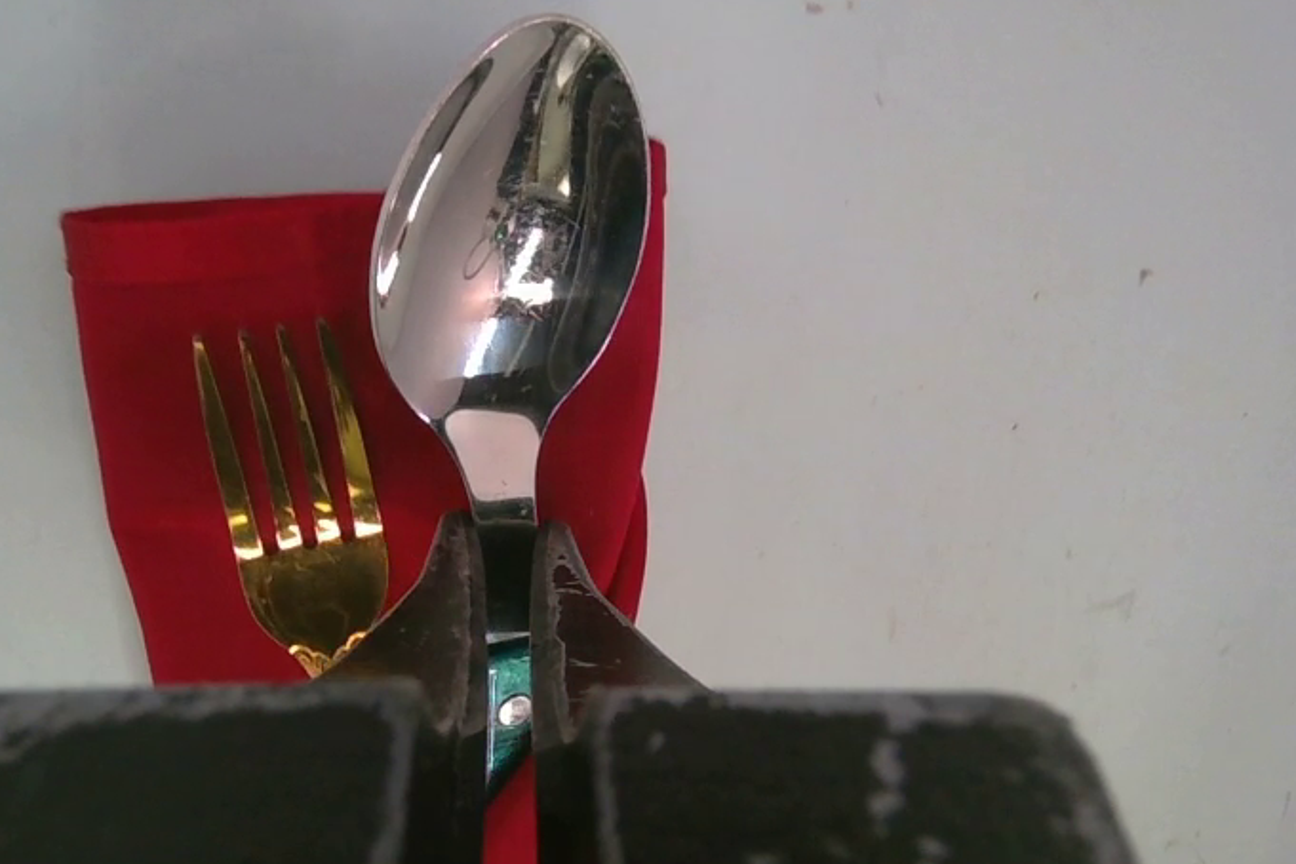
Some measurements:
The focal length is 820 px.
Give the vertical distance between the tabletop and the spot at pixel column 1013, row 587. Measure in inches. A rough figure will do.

It's 0 inches up.

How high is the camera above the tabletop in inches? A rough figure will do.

The camera is at 6 inches.

